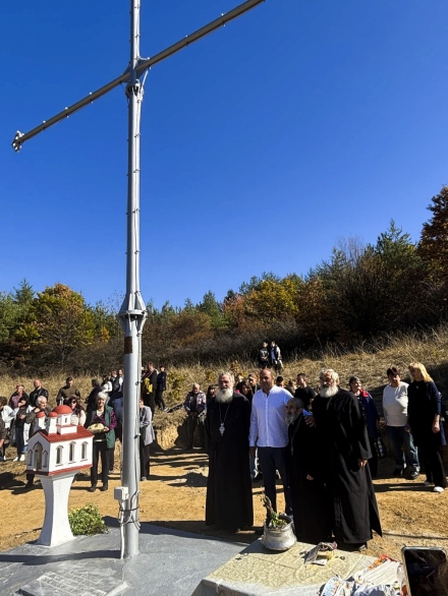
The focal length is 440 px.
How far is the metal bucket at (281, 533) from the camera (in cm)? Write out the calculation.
Opposite edges: (280, 514), (280, 552)
Real size ~ 31.7 cm
Size in the image = 552 - 514 = 38 px
Distance from the camera = focal length * real size / size in the image = 440 * 31.7 / 38 = 367.1 cm
